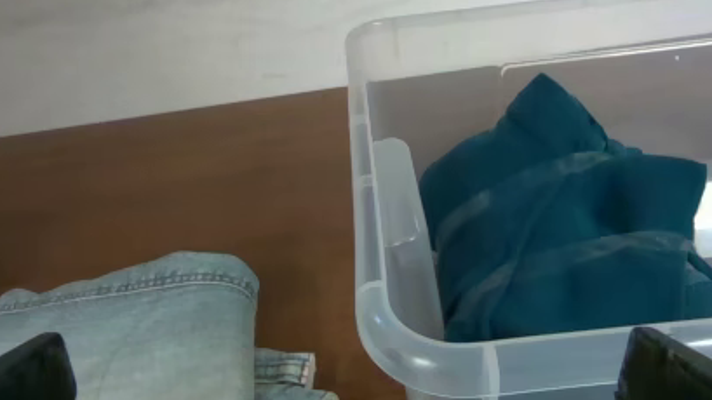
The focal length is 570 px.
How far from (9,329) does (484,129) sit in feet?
1.00

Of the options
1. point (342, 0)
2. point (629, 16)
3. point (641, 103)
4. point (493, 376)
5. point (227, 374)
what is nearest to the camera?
point (493, 376)

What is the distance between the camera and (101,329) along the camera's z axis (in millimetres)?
291

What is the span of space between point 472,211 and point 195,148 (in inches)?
12.78

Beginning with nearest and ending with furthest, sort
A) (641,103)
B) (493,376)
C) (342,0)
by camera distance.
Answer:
(493,376)
(641,103)
(342,0)

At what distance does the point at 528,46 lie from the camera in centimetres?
35.1

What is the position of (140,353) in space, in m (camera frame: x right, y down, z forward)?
(-0.105, 0.074, 0.277)

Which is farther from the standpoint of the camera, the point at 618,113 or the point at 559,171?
the point at 618,113

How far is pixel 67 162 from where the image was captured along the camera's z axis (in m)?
0.55

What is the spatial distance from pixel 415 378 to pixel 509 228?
15.6 centimetres

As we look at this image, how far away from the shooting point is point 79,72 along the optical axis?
22.92 inches

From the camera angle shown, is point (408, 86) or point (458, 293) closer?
point (458, 293)

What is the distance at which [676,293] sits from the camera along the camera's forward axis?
23.1cm

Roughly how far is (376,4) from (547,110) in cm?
30.0

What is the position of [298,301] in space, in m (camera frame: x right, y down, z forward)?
(-0.036, 0.062, 0.355)

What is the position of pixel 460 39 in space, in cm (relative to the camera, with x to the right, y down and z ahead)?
(6.5, -10.0, 34.5)

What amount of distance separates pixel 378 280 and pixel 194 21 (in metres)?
0.49

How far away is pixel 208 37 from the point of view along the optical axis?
0.57 m

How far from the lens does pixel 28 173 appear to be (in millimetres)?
538

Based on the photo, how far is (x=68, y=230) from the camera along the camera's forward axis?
0.45 meters

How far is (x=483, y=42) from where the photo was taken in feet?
1.14

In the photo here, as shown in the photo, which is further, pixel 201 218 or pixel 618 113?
pixel 201 218

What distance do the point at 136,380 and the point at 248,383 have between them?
5.6 cm
